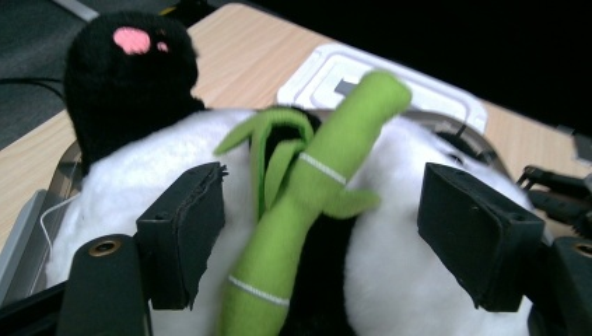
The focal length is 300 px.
Input: As seen in the photo, which lies farther from the camera: point <209, 186> or point <441, 87>?
Output: Point <441, 87>.
Input: point <525, 280> further than 10 centimetres from cam
(Y/N)
Output: N.
Input: Estimate the camera's range to point <160, 304>.
Output: Around 6.8 centimetres.
Input: What depth does the camera see point <574, 266> at?
Output: Around 5.5 centimetres.
Input: I'd like to know how much farther point <468, 142> is than point <452, 242> from where the camera is.
Output: Around 11.0 centimetres.
Input: What's the spatial distance between point <574, 266> and point <468, 142>?
Output: Around 15.0 centimetres.
